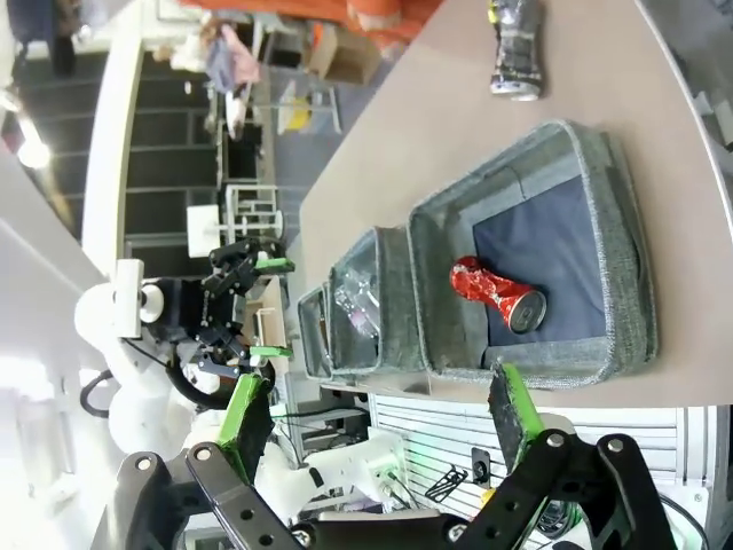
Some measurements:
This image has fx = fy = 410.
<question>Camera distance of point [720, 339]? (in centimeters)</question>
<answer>24.4cm</answer>
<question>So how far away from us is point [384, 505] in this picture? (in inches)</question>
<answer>41.1in</answer>
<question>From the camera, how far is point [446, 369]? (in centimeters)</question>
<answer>49.6cm</answer>
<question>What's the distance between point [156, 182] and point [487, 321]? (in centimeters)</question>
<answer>583.1cm</answer>
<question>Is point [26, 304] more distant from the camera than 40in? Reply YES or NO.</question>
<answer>YES</answer>
